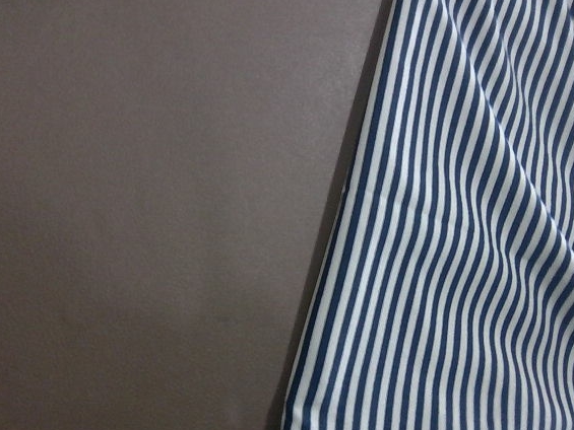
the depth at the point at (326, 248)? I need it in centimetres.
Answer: 17.6 centimeters
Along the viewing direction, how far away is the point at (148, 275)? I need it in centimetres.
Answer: 14.9 centimeters
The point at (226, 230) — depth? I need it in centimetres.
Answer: 16.1 centimeters
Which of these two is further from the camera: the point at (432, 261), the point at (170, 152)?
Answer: the point at (432, 261)
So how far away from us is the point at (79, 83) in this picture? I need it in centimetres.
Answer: 14.9 centimeters
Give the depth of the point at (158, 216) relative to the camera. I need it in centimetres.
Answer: 15.3 centimeters
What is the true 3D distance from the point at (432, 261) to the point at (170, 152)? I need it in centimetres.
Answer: 10.9 centimeters
